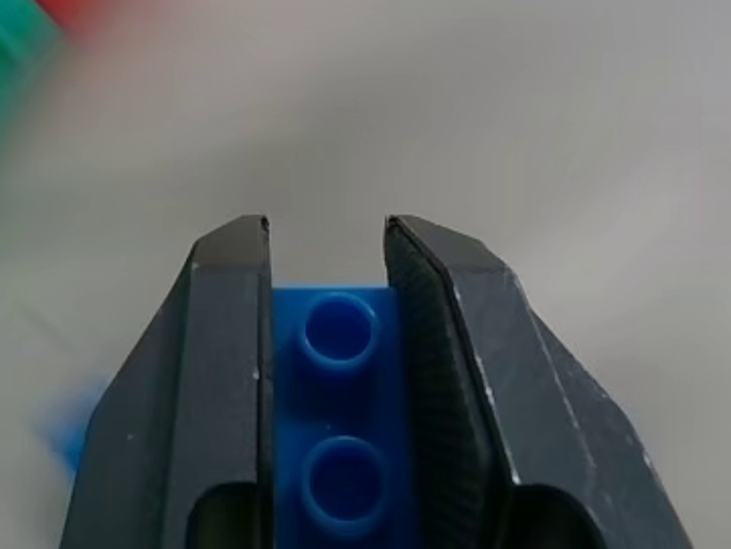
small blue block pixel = (341, 418)
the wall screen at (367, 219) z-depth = Not in view
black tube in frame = No
